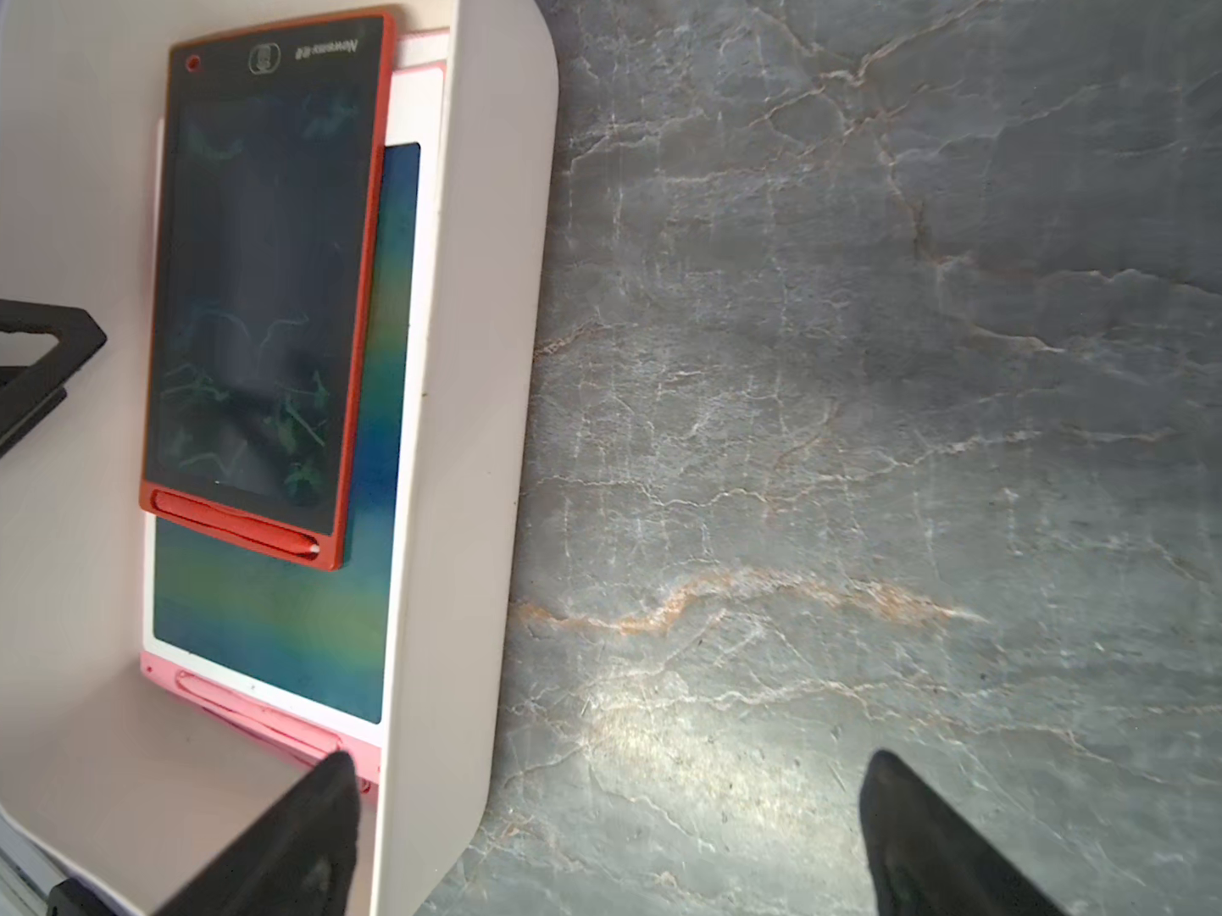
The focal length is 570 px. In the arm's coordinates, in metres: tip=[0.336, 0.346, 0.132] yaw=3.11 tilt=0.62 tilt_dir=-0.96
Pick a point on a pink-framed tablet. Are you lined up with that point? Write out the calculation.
Pink-framed tablet: pixel (260, 717)
Going straight down, the gripper lands at: (736, 623)
Gap right in the image ~ -0.225 m
Gap up in the image ~ -0.061 m
Image right, in the arm's axes = (cos(yaw), sin(yaw)) = (cos(3.11), sin(3.11)) = (-1.000, 0.032)
Image up, in the arm's axes = (-sin(yaw), cos(yaw)) = (-0.032, -1.000)
Move = gap right * image right + gap up * image up = -0.225 * (-1.000, 0.032) + (-0.061) * (-0.032, -1.000) = (0.227, 0.054) m
New position = tip + move = (0.336, 0.346) + (0.227, 0.054) = (0.563, 0.400) m
Length of the move = sqrt(0.227**2 + 0.054**2) = 0.233 m
Lined up (within 0.02 m)? 0.233 >= 0.02, so no
